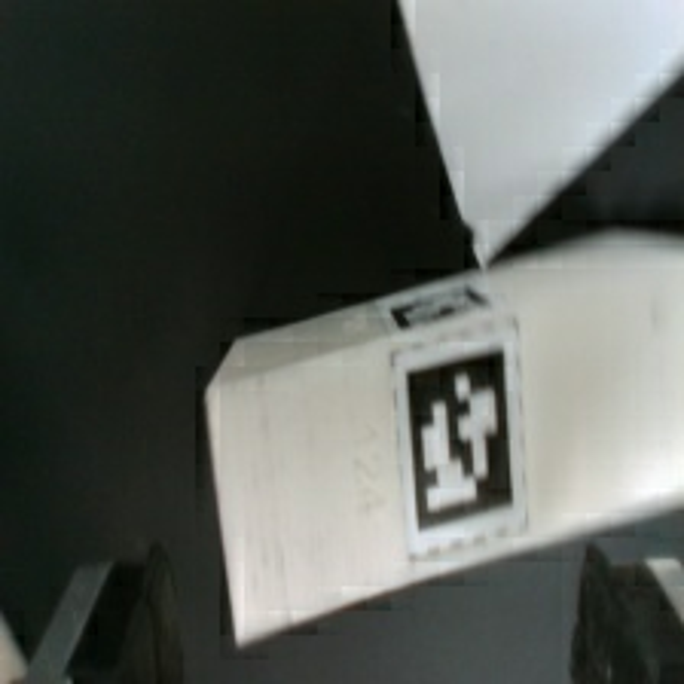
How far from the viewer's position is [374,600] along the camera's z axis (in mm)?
134

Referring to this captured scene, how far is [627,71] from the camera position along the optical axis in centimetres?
12.3

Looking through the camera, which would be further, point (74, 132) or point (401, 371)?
point (74, 132)

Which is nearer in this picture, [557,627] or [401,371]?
[401,371]

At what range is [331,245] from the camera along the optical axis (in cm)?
12.4

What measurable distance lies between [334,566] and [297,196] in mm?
53

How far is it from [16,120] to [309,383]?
0.277 feet

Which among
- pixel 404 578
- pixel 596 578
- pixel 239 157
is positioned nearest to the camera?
pixel 596 578

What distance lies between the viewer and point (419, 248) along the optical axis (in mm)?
125

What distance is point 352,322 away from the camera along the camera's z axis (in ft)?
0.368

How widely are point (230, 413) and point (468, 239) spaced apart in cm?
6.6

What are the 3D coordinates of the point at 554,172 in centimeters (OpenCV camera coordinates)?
(5.3, -2.4, 12.4)

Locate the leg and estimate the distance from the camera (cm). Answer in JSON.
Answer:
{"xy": [459, 429], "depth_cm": 9.9}

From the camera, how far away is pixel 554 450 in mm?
100

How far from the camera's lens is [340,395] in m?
0.097

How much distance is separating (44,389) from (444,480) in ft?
0.333

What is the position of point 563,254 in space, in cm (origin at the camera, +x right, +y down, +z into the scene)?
(5.4, -1.1, 12.0)

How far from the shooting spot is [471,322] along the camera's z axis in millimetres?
97
